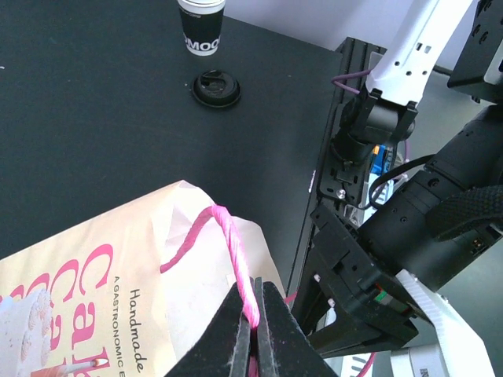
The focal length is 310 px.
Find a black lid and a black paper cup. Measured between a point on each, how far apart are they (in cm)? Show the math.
Black lid: at (215, 88), depth ≈ 53.9 cm
Black paper cup: at (201, 15), depth ≈ 51.7 cm
Difference in the image plane ≈ 12.0 cm
Depth difference = 53.9 − 51.7 = 2.2 cm
Total distance = √(difference in the image plane² + depth difference²) = √(12.0² + 2.2²) = 12.2 cm
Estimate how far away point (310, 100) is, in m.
0.58
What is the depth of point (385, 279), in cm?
15.6
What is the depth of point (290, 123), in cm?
55.1
